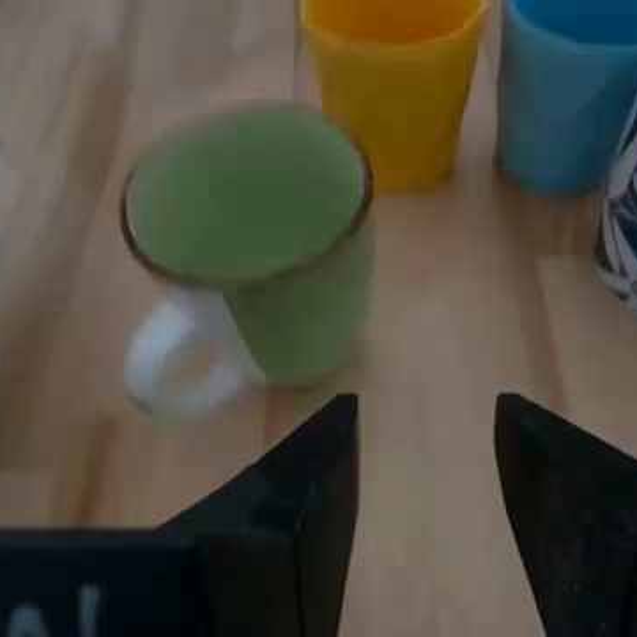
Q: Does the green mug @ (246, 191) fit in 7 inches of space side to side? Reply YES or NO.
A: YES
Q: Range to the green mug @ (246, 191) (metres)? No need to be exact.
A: The green mug @ (246, 191) sits about 0.23 metres away.
